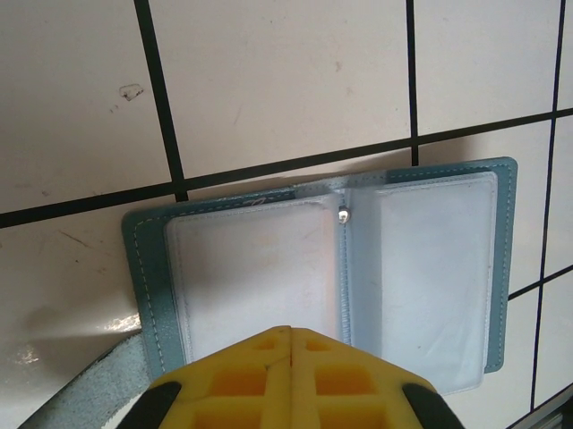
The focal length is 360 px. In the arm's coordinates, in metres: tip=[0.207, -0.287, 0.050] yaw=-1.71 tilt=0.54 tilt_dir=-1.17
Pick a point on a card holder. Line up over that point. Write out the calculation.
Card holder: at (260, 278)
Going straight down, the gripper lands at: (247, 299)
Offset right in the image ≈ 0.005 m
Offset up in the image ≈ 0.008 m
Image right, in the arm's axes = (cos(yaw), sin(yaw)) = (cos(-1.71), sin(-1.71)) = (-0.139, -0.990)
Image up, in the arm's axes = (-sin(yaw), cos(yaw)) = (0.990, -0.139)
Move = offset right × image right + offset up × image up = 0.005 × (-0.139, -0.990) + 0.008 × (0.990, -0.139) = (0.007, -0.006) m
Goal = tip + move = (0.207, -0.287) + (0.007, -0.006) = (0.214, -0.293) m
Length of the move = √(0.007² + (-0.006)²) = 0.009 m
Lined up to begin with (within 0.02 m)? 0.009 < 0.02, so yes
